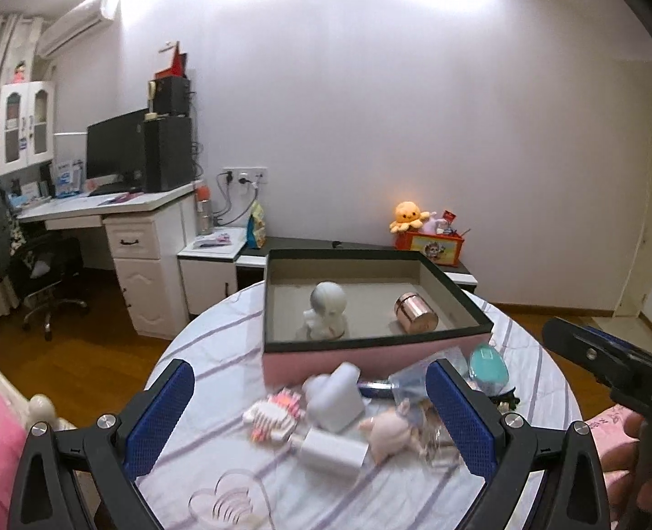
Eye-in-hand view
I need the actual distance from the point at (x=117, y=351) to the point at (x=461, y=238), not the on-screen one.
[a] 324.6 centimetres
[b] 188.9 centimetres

b

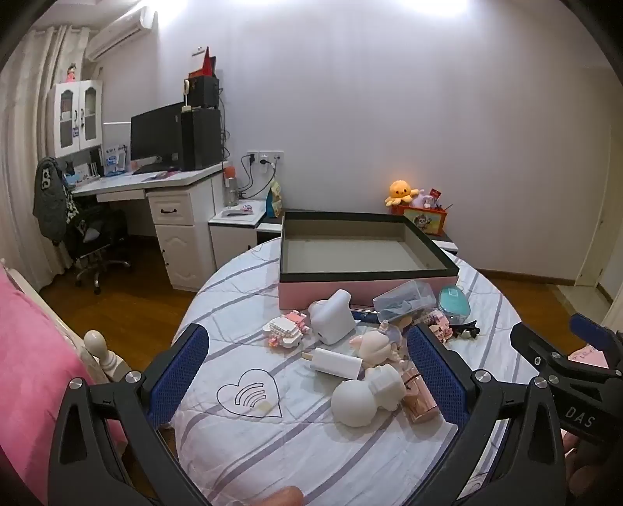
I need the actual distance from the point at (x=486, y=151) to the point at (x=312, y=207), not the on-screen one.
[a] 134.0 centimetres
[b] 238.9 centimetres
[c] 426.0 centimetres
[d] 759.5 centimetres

a

